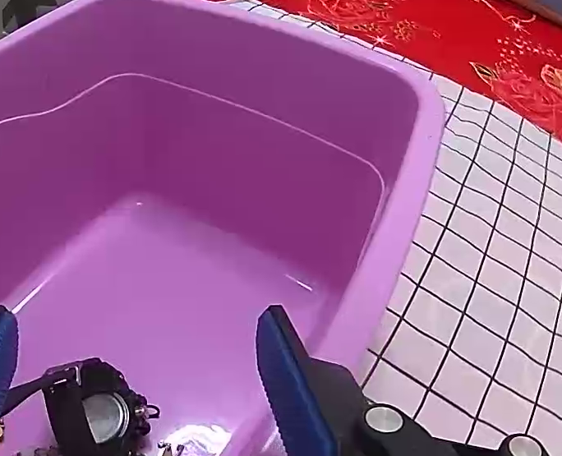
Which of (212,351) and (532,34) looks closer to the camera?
(212,351)

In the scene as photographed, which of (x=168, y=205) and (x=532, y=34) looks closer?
(x=168, y=205)

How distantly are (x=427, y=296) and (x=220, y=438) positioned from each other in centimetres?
20.6

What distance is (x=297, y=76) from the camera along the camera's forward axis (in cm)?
30.7

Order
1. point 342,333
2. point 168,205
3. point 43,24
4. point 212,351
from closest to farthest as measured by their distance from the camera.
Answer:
point 342,333 → point 43,24 → point 212,351 → point 168,205

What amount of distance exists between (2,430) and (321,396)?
0.280m

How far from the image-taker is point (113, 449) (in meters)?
0.258

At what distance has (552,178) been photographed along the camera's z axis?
55.1 centimetres

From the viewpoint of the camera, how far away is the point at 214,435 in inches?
12.19

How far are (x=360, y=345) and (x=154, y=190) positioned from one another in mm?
300

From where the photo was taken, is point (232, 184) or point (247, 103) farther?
point (232, 184)

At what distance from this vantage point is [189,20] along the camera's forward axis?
31.4cm

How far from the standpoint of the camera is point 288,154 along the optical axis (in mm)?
344

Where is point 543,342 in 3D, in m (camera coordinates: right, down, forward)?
(0.241, 0.100, 0.401)

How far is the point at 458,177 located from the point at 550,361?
21.7cm

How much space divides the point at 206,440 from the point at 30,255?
0.617ft

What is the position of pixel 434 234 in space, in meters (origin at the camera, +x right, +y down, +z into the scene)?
(0.145, 0.007, 0.459)

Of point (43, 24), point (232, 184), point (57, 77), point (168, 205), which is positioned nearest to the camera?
point (43, 24)

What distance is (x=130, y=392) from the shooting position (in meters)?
0.287

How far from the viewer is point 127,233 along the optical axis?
40.3 centimetres

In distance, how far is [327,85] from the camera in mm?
302

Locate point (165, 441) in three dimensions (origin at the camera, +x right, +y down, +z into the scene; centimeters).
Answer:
(-6.7, 13.8, 30.0)

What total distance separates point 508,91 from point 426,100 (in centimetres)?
51.6
